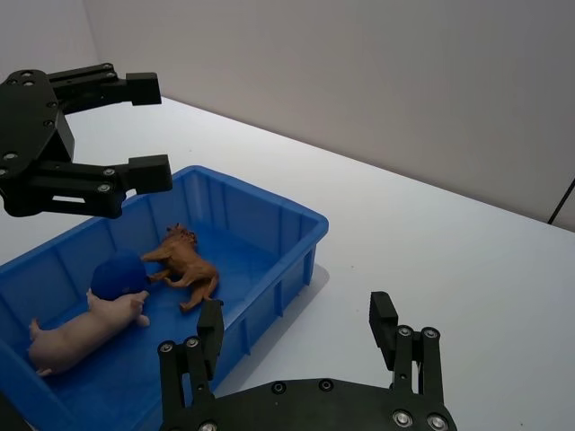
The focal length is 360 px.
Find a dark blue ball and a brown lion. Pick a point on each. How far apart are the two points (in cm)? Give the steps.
Dark blue ball: at (117, 275), depth ≈ 30.6 cm
Brown lion: at (186, 260), depth ≈ 34.1 cm
Offset in the image plane ≈ 5.1 cm
Depth offset = 34.1 - 30.6 = 3.5 cm
Straight-line distance = √(offset in the image plane² + depth offset²) = √(5.1² + 3.5²) = 6.2 cm
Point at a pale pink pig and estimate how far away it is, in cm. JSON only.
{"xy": [85, 329], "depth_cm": 27.1}
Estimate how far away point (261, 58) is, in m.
0.582
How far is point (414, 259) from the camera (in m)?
0.389
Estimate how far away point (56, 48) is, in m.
0.748
